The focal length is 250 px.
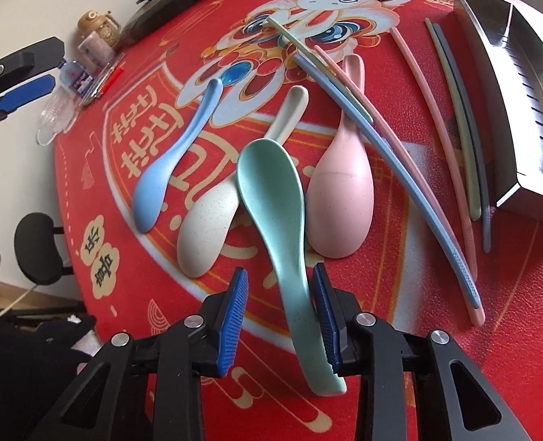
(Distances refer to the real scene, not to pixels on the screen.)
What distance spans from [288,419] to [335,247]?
0.333 ft

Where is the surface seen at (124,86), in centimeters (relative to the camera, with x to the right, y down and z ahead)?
(-26.1, -23.4, 33.2)

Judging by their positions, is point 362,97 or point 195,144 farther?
point 195,144

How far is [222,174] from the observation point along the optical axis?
0.173 meters

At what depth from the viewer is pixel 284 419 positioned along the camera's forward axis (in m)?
0.106

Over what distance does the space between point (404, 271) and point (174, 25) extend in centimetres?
58.1

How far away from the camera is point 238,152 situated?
0.175 m

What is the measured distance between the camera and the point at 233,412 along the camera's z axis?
11.6 cm

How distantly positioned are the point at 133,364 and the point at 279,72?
22.5cm

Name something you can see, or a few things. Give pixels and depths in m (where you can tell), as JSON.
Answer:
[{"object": "steel holder", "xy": [538, 118]}, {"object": "green spoon", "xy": [278, 206], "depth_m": 0.135}]

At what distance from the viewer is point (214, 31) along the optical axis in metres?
0.278

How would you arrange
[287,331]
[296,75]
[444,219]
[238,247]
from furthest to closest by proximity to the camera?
1. [296,75]
2. [238,247]
3. [287,331]
4. [444,219]

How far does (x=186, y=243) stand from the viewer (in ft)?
0.486

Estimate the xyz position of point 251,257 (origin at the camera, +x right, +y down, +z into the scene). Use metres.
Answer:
(-0.012, 0.022, 0.145)

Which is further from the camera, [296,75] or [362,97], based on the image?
[296,75]

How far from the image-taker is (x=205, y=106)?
0.653 feet

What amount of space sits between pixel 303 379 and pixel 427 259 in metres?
0.090

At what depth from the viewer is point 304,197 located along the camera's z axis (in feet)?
0.470
